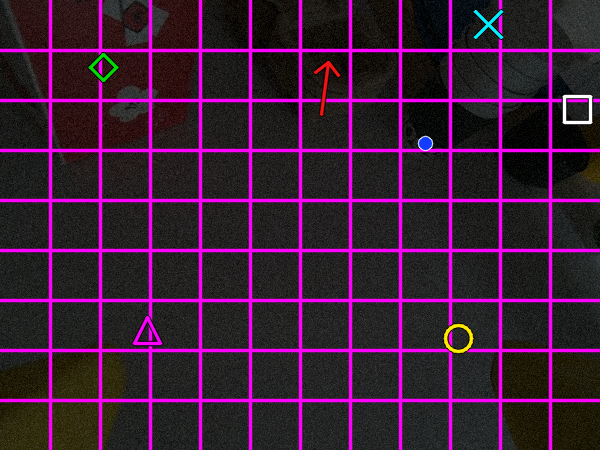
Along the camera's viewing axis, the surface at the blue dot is 0.40 m out.
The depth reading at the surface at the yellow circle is 0.35 m.
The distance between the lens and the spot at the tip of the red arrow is 0.38 m.
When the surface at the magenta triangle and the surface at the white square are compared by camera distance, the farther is the surface at the white square.
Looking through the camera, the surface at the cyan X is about 0.30 m away.
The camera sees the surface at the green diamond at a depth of 0.22 m.
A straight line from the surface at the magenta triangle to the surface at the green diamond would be 0.18 m long.
